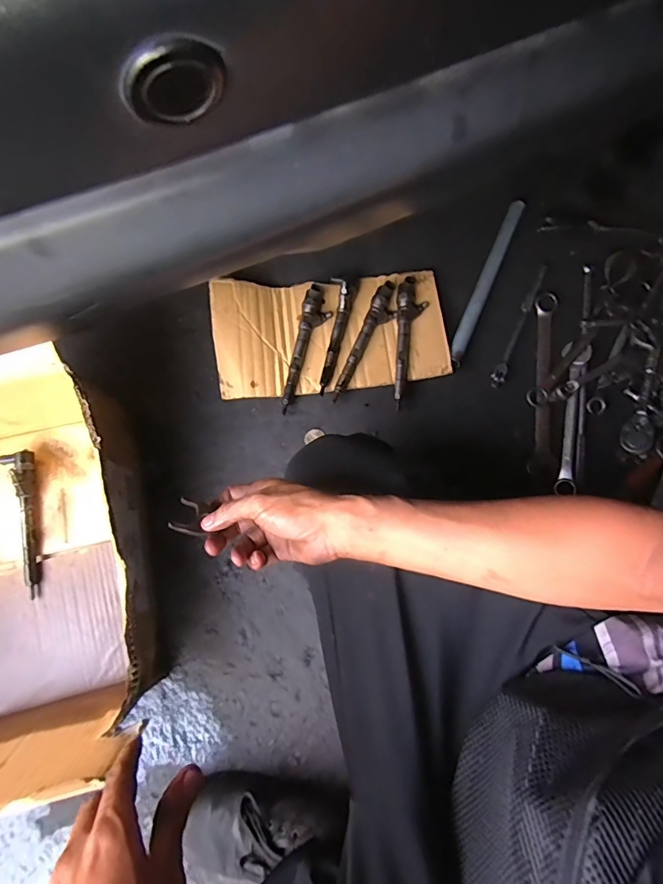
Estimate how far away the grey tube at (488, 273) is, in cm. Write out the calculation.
Opposite edges: (520, 199), (452, 363)
Physical size parallel to the image plane: about 30.6 cm
Size in pixels = sqrt((520 - 452)^2 + (363 - 199)^2) = 178 px
Focal length: about 460 px
Depth = focal length * physical size / size in pixels = 460 * 30.6 / 178 = 79.1 cm
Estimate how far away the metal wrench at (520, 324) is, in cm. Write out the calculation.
Opposite edges: (546, 266), (494, 387)
Physical size parallel to the image plane: about 22.7 cm
Size in pixels = sqrt((546 - 494)^2 + (387 - 266)^2) = 132 px
Depth = focal length * physical size / size in pixels = 460 * 22.7 / 132 = 79.1 cm
